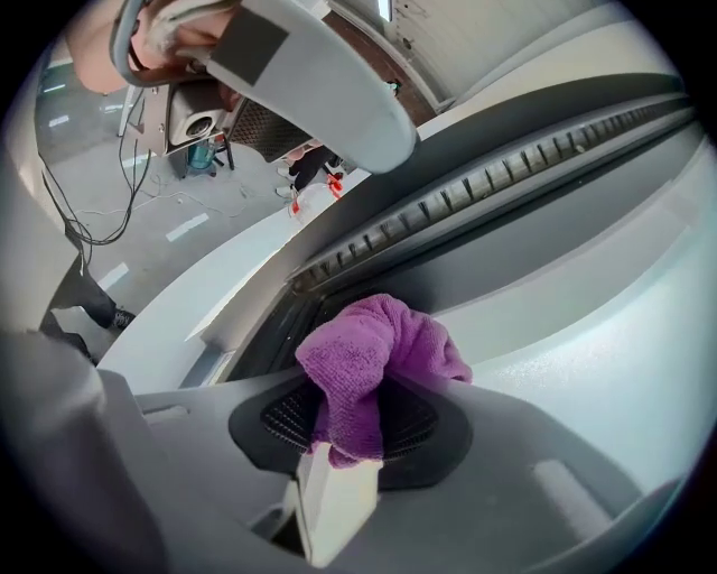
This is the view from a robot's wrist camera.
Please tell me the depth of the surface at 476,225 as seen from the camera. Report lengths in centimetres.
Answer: Roughly 8.3 centimetres.
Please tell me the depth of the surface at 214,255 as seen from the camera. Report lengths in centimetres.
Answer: Roughly 75.1 centimetres.
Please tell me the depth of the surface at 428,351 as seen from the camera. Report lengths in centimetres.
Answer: Roughly 9.9 centimetres.
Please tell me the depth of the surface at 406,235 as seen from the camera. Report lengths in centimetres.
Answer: Roughly 9.9 centimetres.
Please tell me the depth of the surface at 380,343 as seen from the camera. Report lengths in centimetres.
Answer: Roughly 8.9 centimetres.
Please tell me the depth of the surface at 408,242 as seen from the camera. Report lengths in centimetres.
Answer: Roughly 9.9 centimetres.
